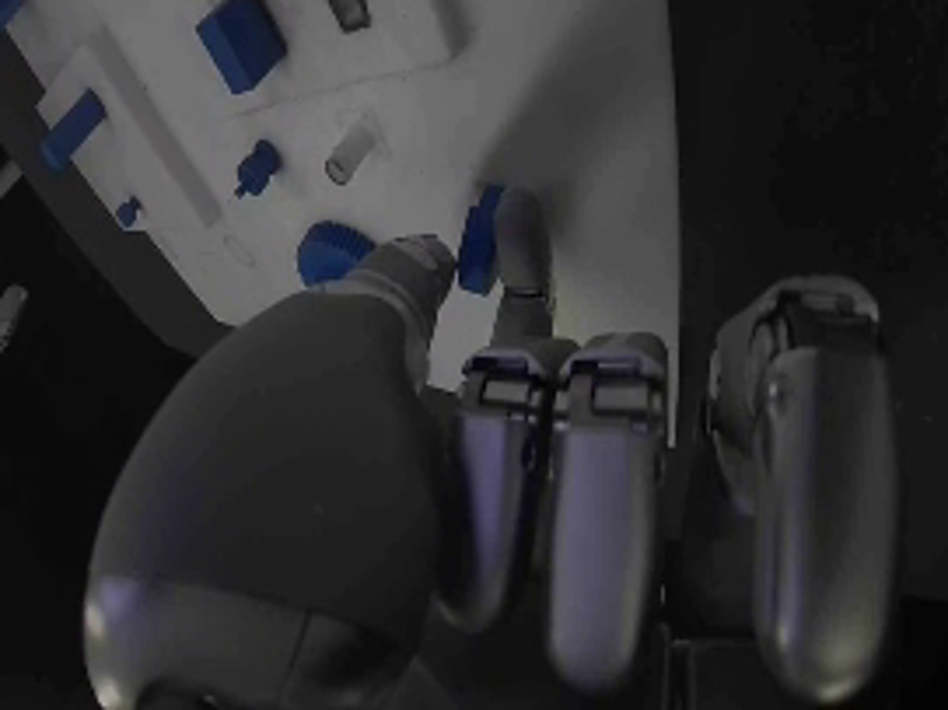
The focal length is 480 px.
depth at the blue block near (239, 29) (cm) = 12
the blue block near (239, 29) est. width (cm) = 2
